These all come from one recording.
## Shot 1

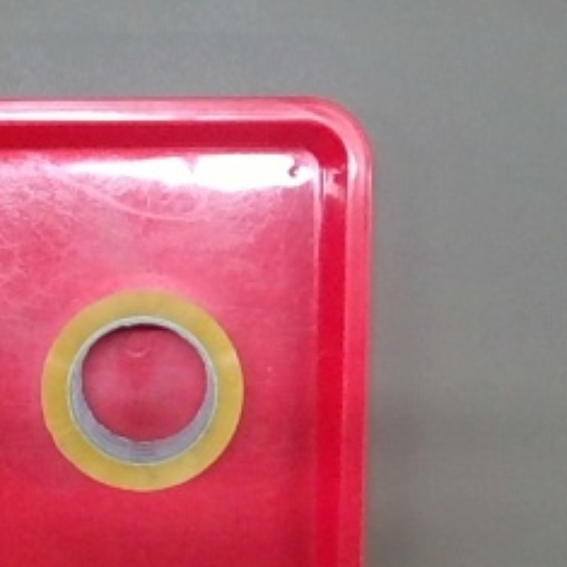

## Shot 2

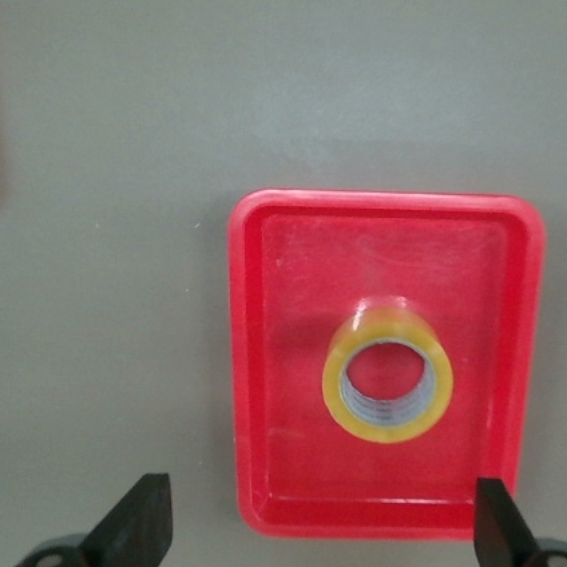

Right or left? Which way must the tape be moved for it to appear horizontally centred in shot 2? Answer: left
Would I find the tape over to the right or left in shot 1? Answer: left
